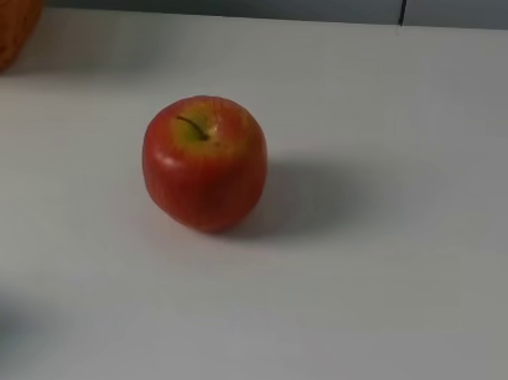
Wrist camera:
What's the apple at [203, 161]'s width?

8 centimetres.

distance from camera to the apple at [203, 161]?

44 centimetres.

